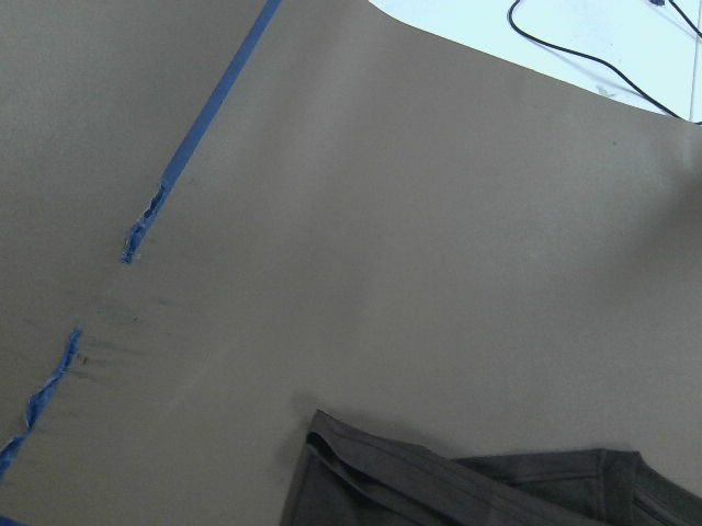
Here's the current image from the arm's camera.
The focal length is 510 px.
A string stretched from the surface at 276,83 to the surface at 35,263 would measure 195 mm.
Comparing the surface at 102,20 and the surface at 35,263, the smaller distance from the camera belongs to the surface at 35,263.
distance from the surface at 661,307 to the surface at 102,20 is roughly 435 mm
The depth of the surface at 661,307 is 336 mm.
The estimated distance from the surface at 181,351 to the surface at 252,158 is 133 mm.
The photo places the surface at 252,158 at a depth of 338 mm.
